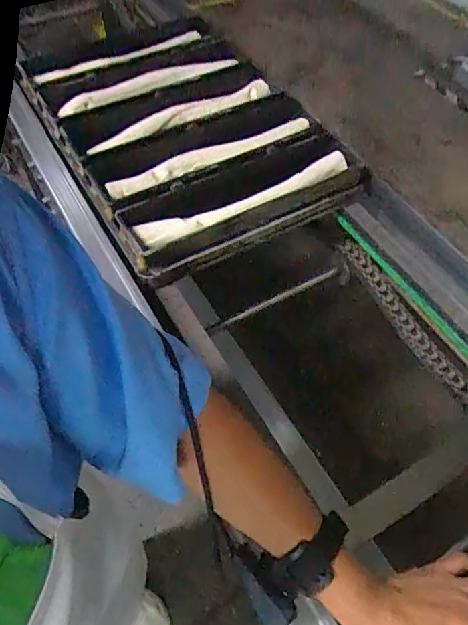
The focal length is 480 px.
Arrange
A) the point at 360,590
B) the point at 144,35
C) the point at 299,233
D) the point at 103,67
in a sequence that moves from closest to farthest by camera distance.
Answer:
the point at 360,590 < the point at 299,233 < the point at 103,67 < the point at 144,35

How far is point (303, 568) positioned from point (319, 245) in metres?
0.55

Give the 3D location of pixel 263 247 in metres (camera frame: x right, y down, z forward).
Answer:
(0.048, -0.103, 0.761)

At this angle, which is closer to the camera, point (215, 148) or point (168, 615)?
point (215, 148)

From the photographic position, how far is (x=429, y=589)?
0.41 m

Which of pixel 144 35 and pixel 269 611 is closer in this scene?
pixel 269 611

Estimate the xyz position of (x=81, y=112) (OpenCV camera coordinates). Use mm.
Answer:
(-273, -359, 853)

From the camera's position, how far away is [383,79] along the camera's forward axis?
52.7 cm

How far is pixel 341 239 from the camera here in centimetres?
86.1

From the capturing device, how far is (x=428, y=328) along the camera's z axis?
0.80 metres

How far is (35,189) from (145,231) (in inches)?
7.35

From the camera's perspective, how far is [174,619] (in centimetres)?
120.7

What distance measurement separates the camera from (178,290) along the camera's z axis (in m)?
0.68

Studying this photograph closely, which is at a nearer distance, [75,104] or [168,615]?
[75,104]

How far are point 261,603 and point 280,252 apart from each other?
519 mm

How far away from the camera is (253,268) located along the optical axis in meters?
0.77

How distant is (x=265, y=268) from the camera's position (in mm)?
773

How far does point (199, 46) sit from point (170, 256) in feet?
1.78

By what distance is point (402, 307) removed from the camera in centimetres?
82.2

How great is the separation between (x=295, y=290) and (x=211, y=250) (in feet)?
0.58

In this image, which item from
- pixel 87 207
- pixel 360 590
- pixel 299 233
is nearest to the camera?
pixel 360 590

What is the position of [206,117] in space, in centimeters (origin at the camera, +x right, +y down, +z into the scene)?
(-4.7, -33.9, 82.8)

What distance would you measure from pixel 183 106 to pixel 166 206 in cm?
22.9
